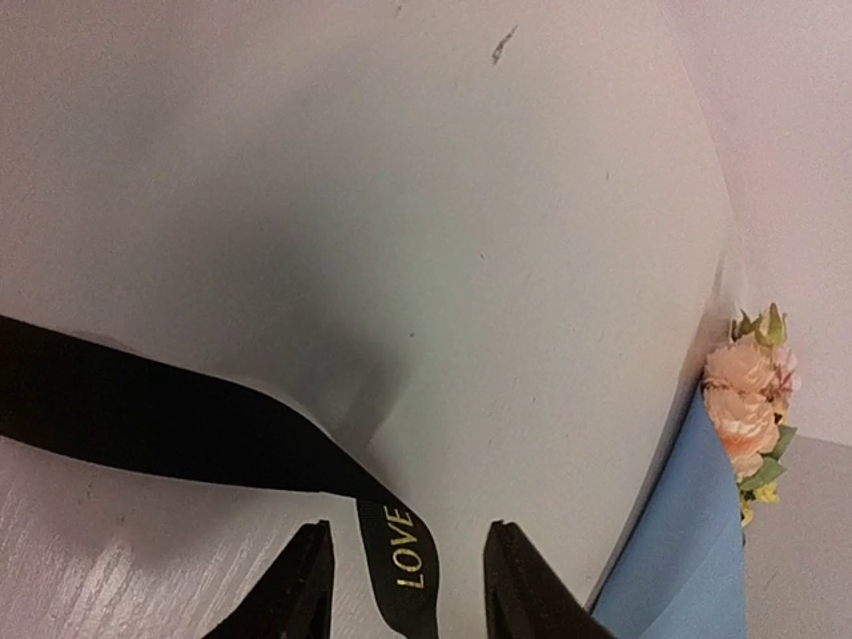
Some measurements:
If a box is put right beside the bouquet at (750, 385) on its left-hand side in the picture, is it horizontally closer to the black ribbon at (84, 400) than the bouquet at (750, 385) is?
yes

Which direction should the black ribbon at (84, 400) be nudged, left or right, to bring it sideways toward the bouquet at (750, 385) in the picture?
right

In a depth image where larger numbers mean farther from the camera, which would have the smaller value, the bouquet at (750, 385) or the black ribbon at (84, 400)?
the black ribbon

